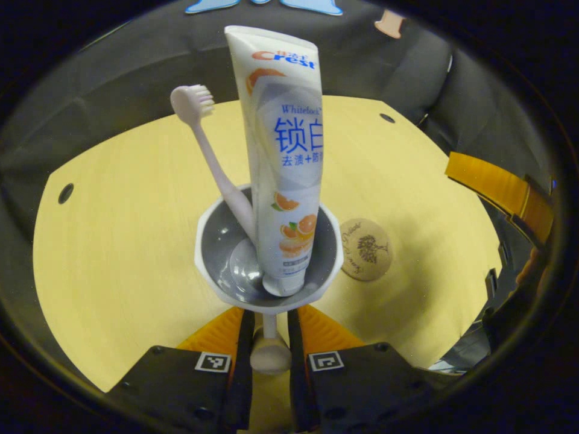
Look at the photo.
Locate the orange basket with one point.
I don't see the orange basket anywhere in the frame.
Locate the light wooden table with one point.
(120, 241)
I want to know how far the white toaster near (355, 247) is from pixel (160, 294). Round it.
The camera can't see the white toaster from here.
